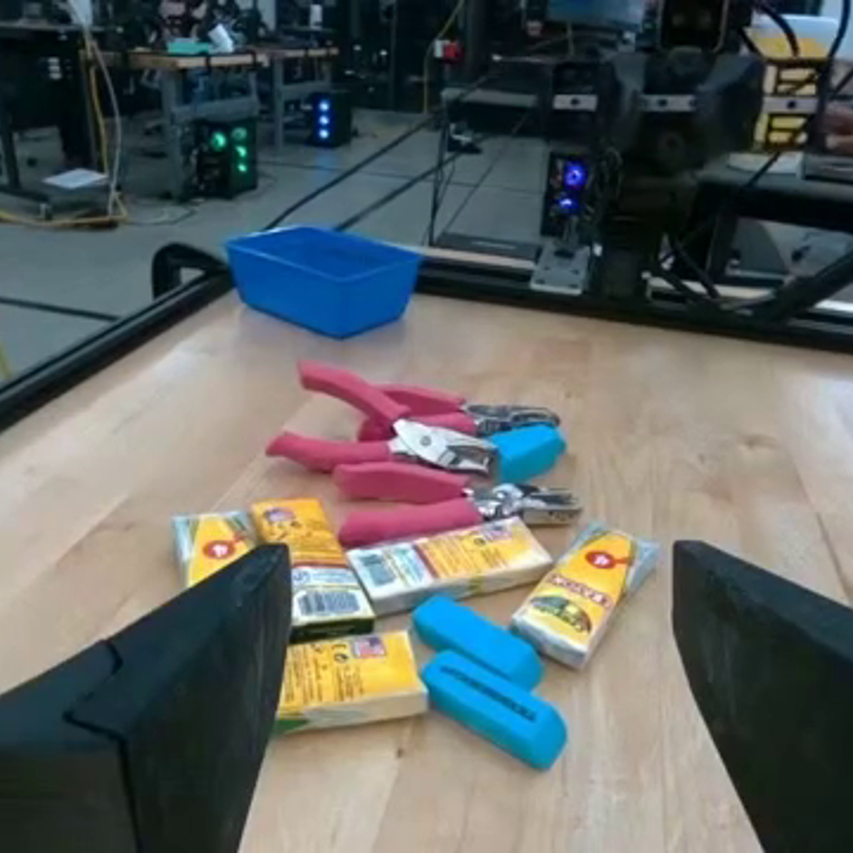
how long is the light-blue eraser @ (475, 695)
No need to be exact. 0.06 m
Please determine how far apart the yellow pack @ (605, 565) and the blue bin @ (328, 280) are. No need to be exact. 0.34 m
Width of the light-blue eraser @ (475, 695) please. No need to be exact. 0.02 m
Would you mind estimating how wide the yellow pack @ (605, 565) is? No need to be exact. 0.03 m
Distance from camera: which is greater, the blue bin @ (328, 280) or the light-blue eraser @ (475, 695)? the blue bin
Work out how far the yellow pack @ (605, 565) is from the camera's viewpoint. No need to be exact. 0.36 m
